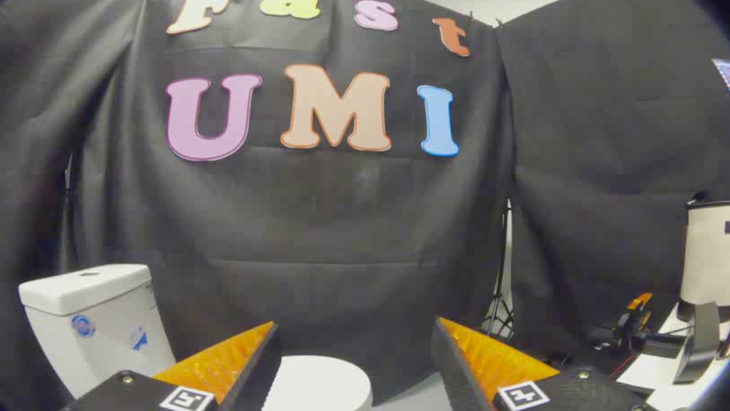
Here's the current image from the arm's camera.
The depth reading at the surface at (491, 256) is 1.106 m.
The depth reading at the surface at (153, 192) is 0.764 m.
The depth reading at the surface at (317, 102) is 0.876 m.
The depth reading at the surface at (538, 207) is 1.034 m.
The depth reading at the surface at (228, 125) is 0.816 m.
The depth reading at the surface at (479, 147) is 1.079 m.
